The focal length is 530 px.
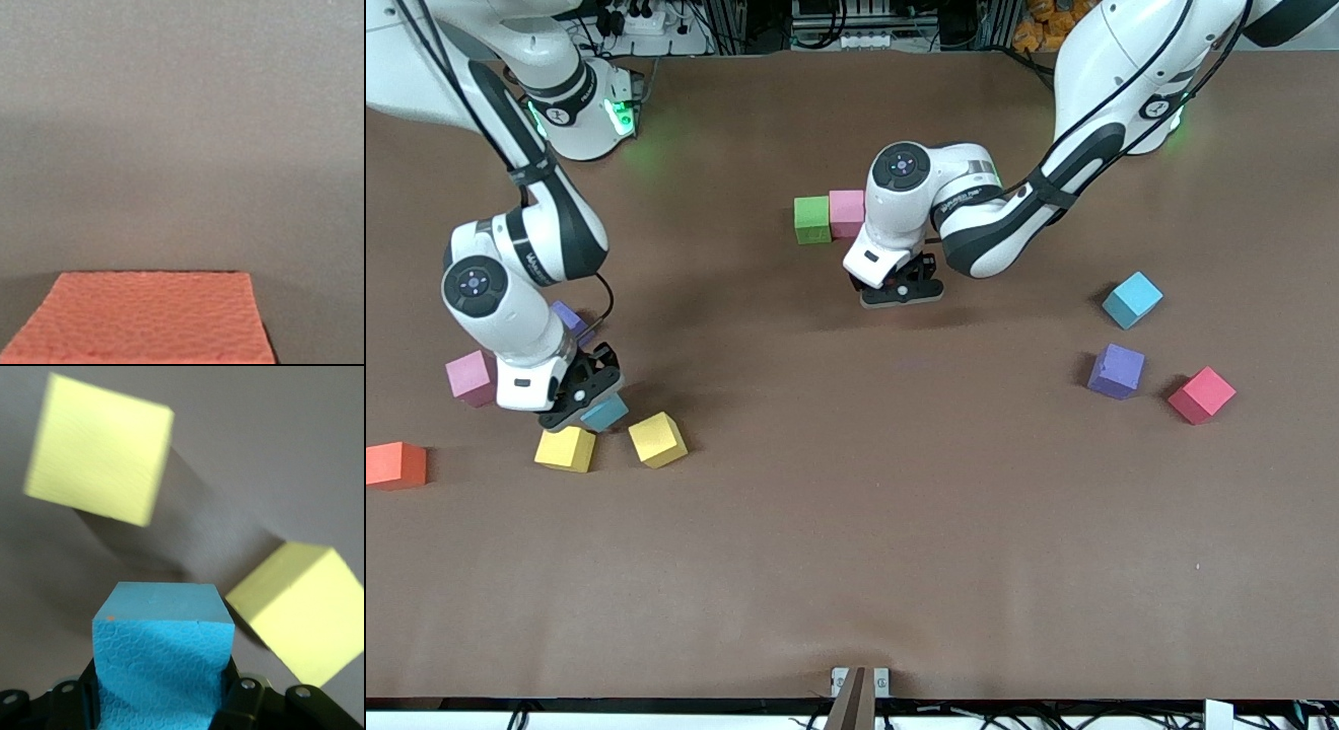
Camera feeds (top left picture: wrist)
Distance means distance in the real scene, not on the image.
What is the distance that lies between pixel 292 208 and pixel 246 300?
36 mm

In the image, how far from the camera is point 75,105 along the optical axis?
0.517 feet

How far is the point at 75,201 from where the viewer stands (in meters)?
0.163

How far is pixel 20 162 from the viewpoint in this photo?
0.528 ft

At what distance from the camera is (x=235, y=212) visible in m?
0.164

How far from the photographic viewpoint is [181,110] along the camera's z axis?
15.8 centimetres

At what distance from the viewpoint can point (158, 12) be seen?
0.152m

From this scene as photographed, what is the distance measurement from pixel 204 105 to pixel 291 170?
3.3 cm

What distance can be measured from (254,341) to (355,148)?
0.071 meters

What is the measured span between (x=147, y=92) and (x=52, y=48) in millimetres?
31

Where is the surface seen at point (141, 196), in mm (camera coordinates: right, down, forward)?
(-12, 4, 163)

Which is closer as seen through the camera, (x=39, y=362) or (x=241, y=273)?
(x=39, y=362)

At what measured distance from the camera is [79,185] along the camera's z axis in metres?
0.162

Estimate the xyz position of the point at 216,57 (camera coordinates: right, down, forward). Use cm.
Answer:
(1.0, -3.7, 15.5)

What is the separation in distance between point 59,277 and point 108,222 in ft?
0.073

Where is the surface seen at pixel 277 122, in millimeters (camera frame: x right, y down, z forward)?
(29, -18, 158)

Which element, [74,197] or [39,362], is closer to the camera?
[39,362]

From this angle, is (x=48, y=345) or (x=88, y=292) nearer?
(x=48, y=345)

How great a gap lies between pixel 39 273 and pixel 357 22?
0.124m

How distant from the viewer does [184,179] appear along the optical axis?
0.531ft

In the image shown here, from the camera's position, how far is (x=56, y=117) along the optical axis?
0.519 ft
